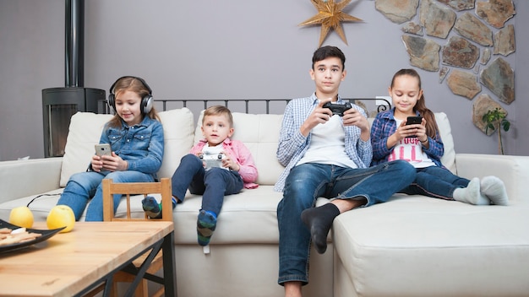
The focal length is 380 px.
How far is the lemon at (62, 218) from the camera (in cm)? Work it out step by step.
Endpoints: (46, 219), (75, 219)
Actual size ~ 7.7 cm
Size in pixels = 75 - 46 = 29 px
Depth = focal length * actual size / size in pixels = 380 * 7.7 / 29 = 100.9 cm
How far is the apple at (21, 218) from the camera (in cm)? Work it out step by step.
Endpoints: (8, 217), (33, 217)
Actual size ~ 7.0 cm
Size in pixels = 33 - 8 = 25 px
Depth = focal length * actual size / size in pixels = 380 * 7.0 / 25 = 106.4 cm
